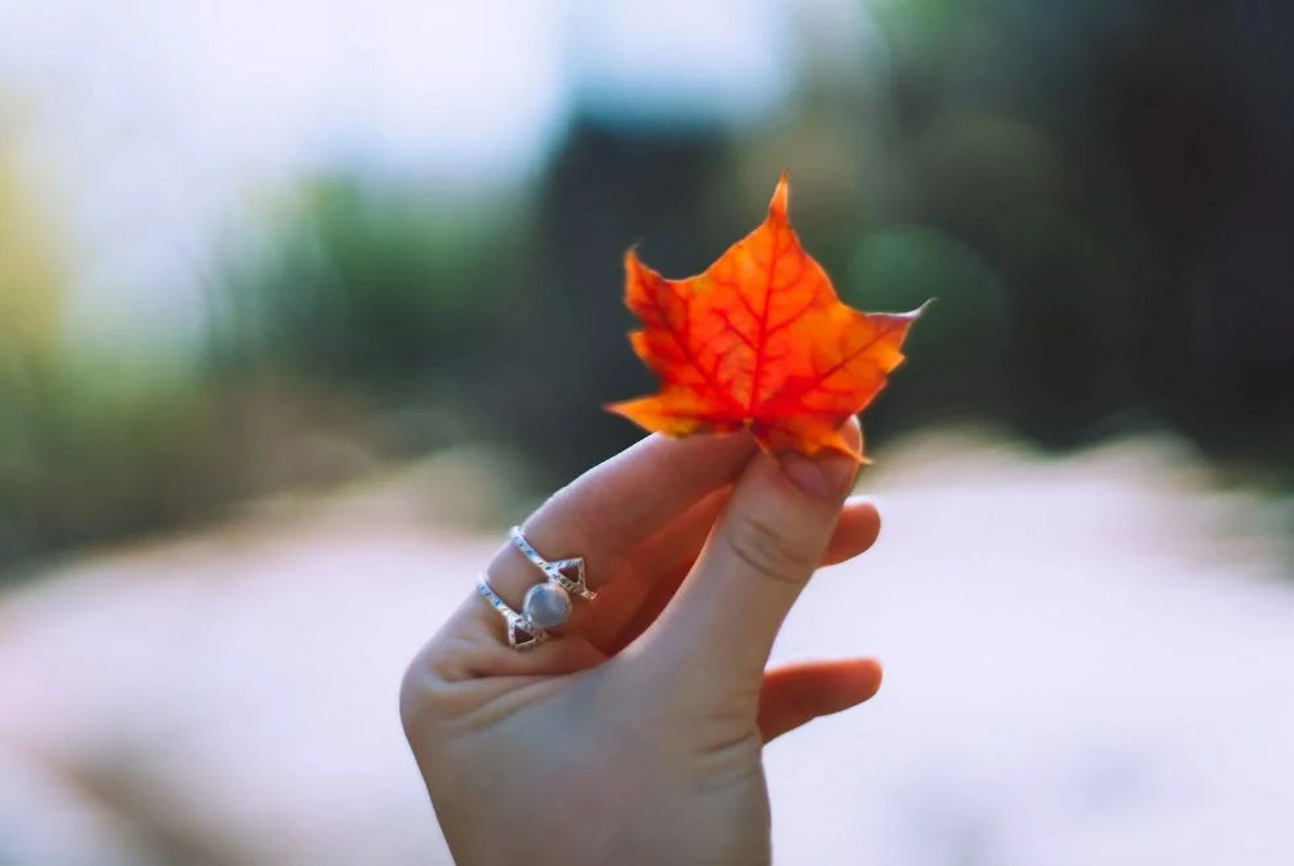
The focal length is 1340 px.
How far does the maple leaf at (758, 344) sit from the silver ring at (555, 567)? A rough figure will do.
Approximately 6 centimetres.
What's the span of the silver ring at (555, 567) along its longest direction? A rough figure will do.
Somewhere around 2 centimetres.
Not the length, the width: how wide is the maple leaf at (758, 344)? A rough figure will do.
Around 5 centimetres across.
